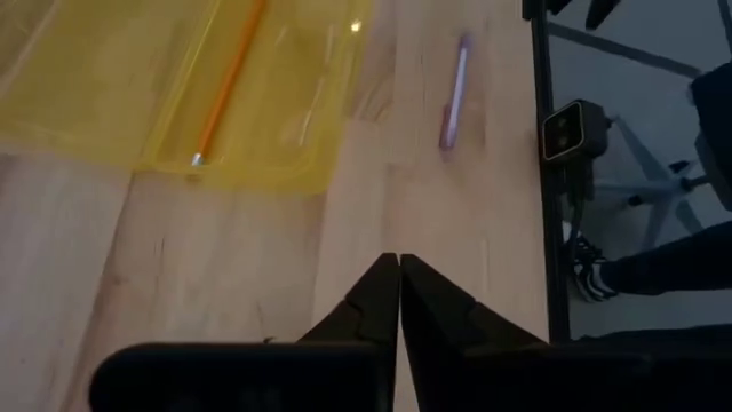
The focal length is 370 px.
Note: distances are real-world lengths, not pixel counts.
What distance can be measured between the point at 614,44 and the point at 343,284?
1.915 m

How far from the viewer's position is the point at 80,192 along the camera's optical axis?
0.251 metres

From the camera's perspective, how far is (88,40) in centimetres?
28.1

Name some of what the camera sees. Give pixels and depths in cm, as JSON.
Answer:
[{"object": "orange pencil", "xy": [230, 80], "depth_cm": 29.6}, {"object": "case", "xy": [173, 80], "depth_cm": 28.7}]

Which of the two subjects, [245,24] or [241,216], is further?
[245,24]

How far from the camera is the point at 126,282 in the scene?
24.3 centimetres

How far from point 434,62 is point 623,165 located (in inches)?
53.23

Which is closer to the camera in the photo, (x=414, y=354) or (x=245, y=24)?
(x=414, y=354)

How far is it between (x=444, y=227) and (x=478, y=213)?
0.036m

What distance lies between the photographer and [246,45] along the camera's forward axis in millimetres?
309

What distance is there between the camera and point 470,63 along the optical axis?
36.5 cm

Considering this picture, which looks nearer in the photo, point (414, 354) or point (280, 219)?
point (414, 354)

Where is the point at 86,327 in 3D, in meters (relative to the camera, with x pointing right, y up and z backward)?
(-0.178, -0.075, -0.231)

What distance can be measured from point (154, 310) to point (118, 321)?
0.071 ft

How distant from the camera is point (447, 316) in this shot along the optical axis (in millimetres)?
68

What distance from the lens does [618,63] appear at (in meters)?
1.597

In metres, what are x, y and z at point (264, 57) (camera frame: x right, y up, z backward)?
(-0.088, 0.128, -0.312)

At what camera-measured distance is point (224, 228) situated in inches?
10.50
